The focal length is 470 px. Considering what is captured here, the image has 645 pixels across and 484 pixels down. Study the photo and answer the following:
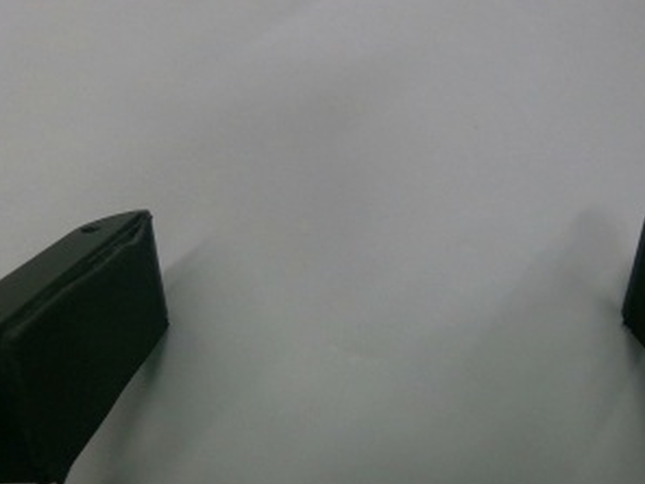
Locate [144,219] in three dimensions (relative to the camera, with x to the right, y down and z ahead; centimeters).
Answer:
(-2.9, -0.4, 8.1)

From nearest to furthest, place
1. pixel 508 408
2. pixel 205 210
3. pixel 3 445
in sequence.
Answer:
pixel 3 445 < pixel 508 408 < pixel 205 210

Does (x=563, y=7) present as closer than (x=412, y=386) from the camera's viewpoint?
No

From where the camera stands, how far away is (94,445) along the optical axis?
0.09 metres

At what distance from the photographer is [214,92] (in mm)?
121

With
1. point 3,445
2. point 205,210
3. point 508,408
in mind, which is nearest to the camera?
point 3,445

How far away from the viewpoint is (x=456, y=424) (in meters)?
0.09

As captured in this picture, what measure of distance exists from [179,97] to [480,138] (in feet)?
0.25

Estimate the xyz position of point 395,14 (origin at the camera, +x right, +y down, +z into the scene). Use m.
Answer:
(0.020, -0.063, 0.128)

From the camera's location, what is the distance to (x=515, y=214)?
0.10m

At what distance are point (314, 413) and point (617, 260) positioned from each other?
2.83 inches

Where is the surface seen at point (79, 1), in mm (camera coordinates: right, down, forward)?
(-68, -68, 136)

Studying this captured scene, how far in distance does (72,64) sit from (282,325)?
0.09 metres

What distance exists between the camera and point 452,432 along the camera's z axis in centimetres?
8.7

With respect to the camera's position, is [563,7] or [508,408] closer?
[508,408]

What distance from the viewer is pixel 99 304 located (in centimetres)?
6.9

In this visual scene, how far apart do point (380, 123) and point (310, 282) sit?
44mm

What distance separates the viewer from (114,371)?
0.241ft

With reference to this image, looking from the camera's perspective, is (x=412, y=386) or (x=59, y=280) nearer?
(x=59, y=280)

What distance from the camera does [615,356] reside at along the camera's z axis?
0.296 feet

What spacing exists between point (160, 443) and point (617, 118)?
0.13 metres

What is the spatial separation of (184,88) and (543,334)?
0.338ft

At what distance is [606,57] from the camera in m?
0.12
